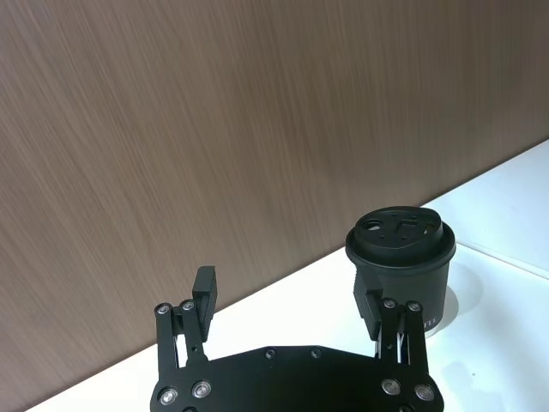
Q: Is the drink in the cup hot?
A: The photo can't show whether there is a drink inside or how hot it is.
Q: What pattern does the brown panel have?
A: It has a fine, streaky wood-grain pattern.
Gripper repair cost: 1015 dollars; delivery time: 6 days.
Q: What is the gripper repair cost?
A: The gripper repair cost is 1015 dollars.
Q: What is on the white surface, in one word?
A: Cup
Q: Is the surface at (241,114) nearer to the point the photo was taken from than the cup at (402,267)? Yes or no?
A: no
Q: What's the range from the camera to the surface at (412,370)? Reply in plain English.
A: Relative to the camera, the surface at (412,370) sits at a depth of 4.6 in.
